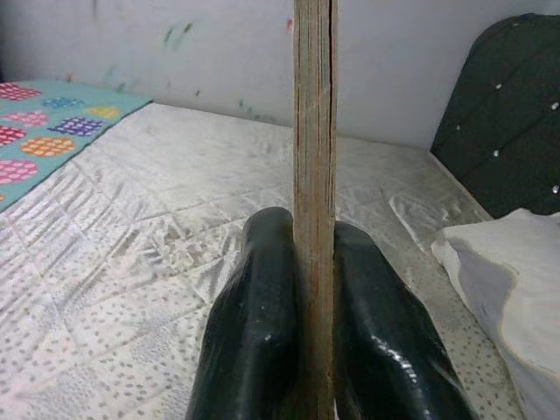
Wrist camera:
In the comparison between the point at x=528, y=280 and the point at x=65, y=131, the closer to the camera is the point at x=528, y=280.
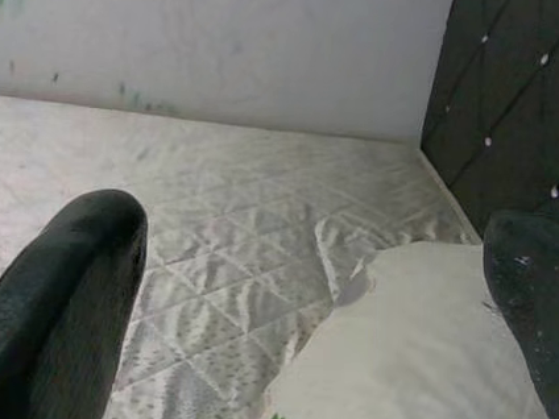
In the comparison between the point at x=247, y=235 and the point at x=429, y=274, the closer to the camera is the point at x=429, y=274.
